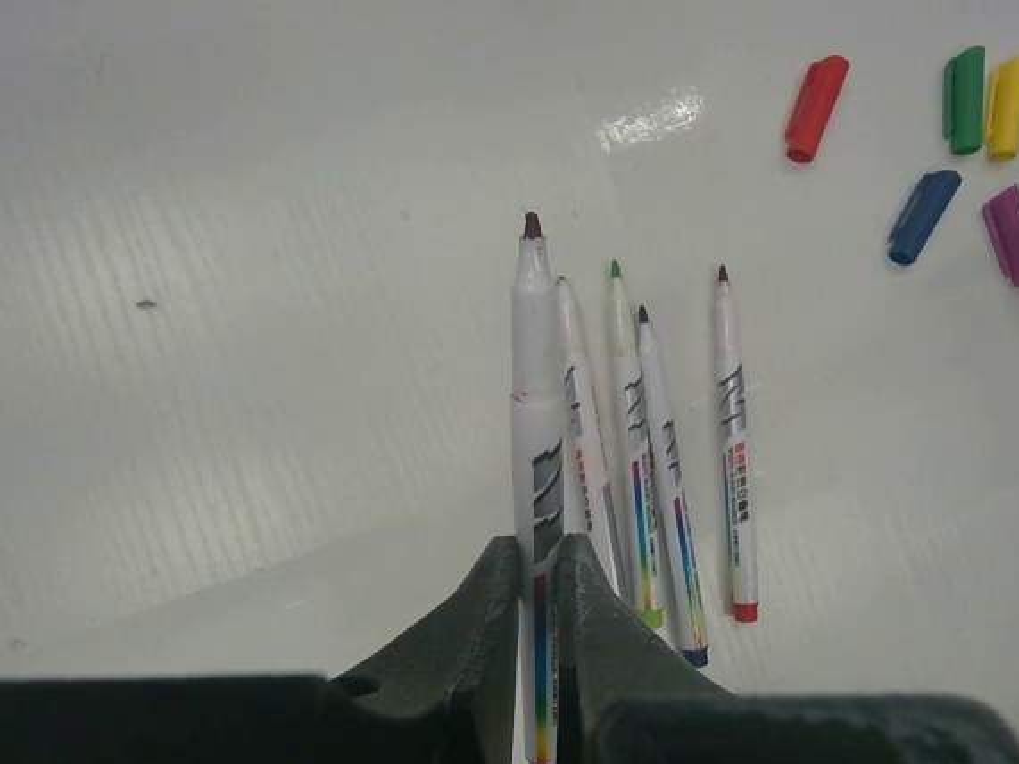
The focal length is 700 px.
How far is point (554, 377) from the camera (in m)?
0.128
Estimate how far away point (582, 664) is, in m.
0.083
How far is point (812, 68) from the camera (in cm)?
27.1
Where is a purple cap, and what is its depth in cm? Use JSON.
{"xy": [1005, 215], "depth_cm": 28.6}
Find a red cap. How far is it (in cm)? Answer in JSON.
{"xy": [818, 93], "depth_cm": 26.7}
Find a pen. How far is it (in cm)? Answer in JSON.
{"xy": [538, 402], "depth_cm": 12.8}
